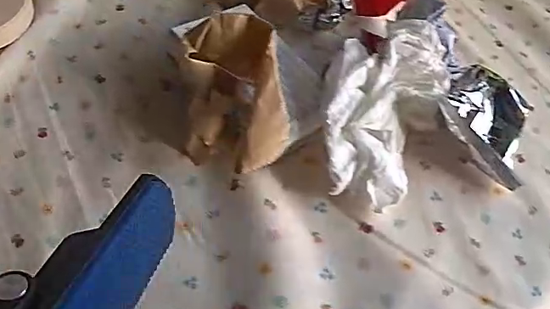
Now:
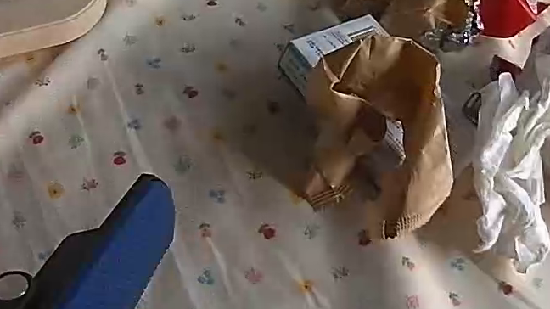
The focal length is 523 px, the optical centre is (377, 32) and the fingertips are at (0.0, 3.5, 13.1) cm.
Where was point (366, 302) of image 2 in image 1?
[235, 237]
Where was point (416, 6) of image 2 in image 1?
out of view
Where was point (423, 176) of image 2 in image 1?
[261, 121]
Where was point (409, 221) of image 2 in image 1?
[253, 160]
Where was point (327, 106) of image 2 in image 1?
[191, 74]
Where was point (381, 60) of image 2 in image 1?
[230, 33]
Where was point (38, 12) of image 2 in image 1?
out of view
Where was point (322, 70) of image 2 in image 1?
[184, 44]
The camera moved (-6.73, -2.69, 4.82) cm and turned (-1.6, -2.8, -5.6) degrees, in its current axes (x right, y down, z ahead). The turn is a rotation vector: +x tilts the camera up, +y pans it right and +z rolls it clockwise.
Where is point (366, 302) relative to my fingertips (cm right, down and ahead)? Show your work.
Same point in image 1: (235, 237)
Lens distortion: too large to triangulate
Depth ≈ 21.1 cm
Right of the camera ≈ -0.5 cm
Down from the camera ≈ 12.1 cm
From the fingertips = (right, down, depth) - fingertips = (-0.5, 12.1, 21.1) - (0.0, 3.5, 13.1) = (-0.5, 8.6, 8.0) cm
Is that point where the fingertips would close? no
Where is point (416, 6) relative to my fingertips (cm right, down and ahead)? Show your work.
Same point in image 1: out of view, so can't triangulate
Depth ≈ 31.0 cm
Right of the camera = (x - centre x) × depth / focal length = (416 - 377) × 31.0 / 523 = 2.3 cm
Down from the camera = (y - centre y) × depth / focal length = (6 - 32) × 31.0 / 523 = -1.5 cm
From the fingertips = (right, down, depth) - fingertips = (2.3, -1.5, 31.0) - (0.0, 3.5, 13.1) = (2.3, -5.0, 17.9) cm
Is that point where the fingertips would close? no
